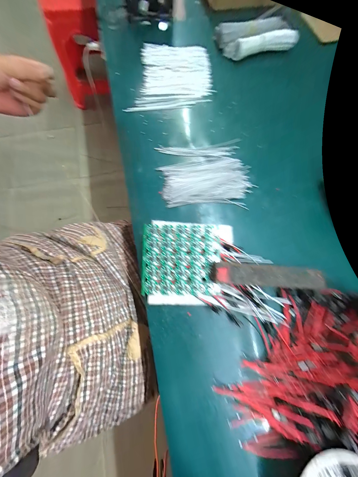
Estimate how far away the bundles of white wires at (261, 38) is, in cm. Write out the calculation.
Edge pixels: (216, 43), (298, 33)
True span ~ 20.0 cm
Span in the image = sqrt((298 - 216)**2 + (43 - 33)**2) = 83 px
Focal length ~ 180 px
Depth = focal length * true span / span in the image = 180 * 20.0 / 83 = 43.4 cm
